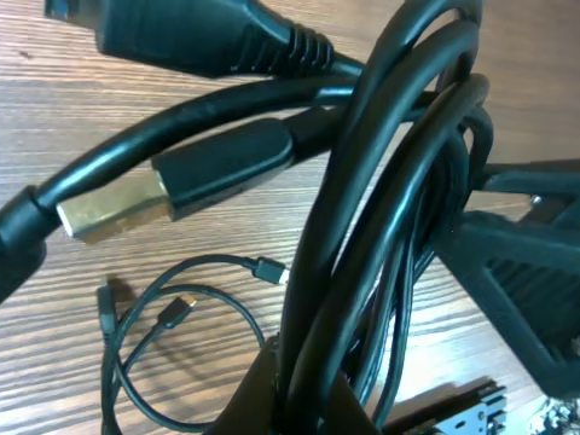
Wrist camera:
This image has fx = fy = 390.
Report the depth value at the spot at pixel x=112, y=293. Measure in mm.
290
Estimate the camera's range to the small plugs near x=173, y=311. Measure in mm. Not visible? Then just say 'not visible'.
308
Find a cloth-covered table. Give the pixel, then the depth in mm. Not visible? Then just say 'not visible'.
not visible
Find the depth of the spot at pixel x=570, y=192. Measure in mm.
150
